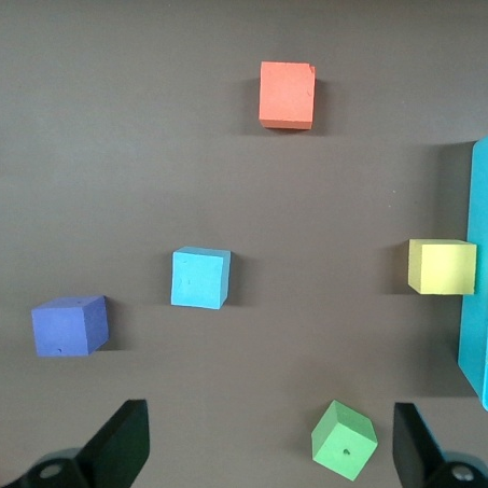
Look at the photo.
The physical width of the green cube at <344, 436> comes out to 3.1 inches.
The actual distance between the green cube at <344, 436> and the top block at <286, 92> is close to 16.3 inches.
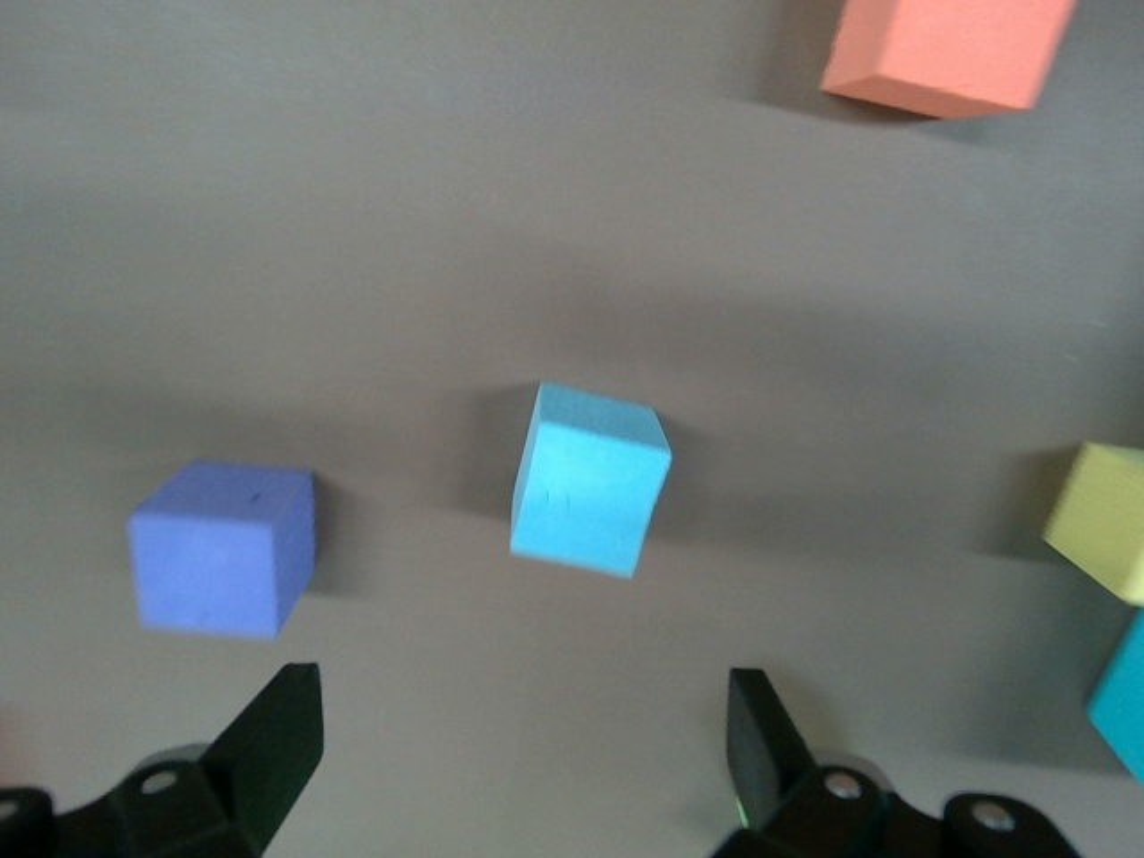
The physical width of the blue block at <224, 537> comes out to 3.3 inches.
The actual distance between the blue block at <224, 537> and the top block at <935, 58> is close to 13.4 inches.
